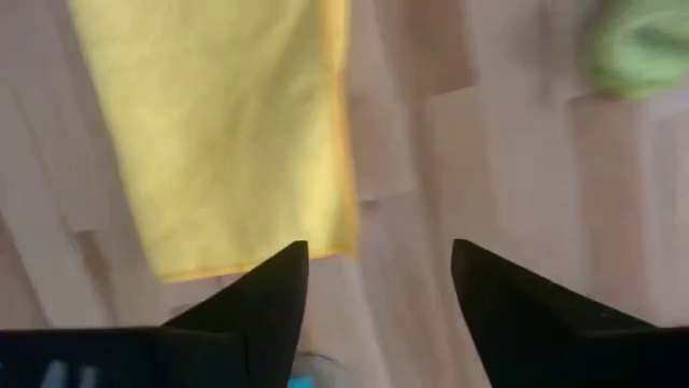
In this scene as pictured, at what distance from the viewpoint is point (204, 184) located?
0.687 ft

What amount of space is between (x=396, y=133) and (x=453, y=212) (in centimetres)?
5.7

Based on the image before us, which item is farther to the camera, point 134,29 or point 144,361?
point 134,29

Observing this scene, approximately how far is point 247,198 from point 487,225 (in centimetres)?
14.3

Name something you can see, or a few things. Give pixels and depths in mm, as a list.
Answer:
- towel [215, 128]: 201 mm

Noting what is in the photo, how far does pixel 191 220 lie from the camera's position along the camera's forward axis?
21.5 cm

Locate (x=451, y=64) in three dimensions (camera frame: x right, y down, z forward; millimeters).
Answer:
(53, -69, 185)

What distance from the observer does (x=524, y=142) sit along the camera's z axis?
192mm

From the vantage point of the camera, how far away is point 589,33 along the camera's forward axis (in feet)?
0.582

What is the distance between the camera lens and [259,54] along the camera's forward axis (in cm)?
19.1

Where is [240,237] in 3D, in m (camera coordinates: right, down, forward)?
(-0.069, 0.027, 0.216)

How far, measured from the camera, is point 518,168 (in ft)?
0.641

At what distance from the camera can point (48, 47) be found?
7.83 inches

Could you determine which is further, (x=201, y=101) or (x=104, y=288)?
(x=104, y=288)

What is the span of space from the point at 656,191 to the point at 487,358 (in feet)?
0.589

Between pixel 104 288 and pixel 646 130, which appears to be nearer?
pixel 646 130

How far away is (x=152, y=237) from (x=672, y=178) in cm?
30.7

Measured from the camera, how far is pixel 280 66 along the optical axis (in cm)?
19.1
